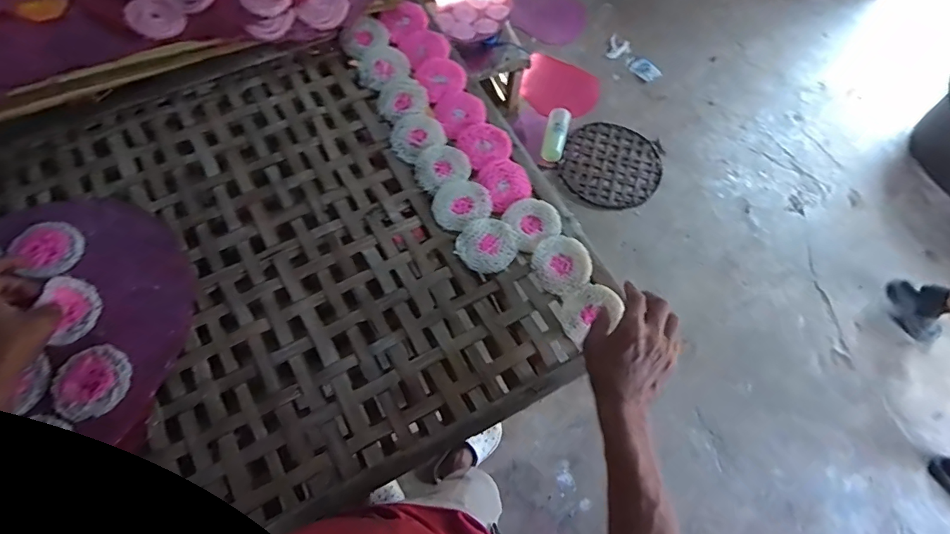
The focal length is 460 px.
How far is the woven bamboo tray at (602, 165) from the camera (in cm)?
178.4
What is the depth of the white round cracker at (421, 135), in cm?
66.6
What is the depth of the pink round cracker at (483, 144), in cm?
66.3
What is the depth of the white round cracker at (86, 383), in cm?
52.6
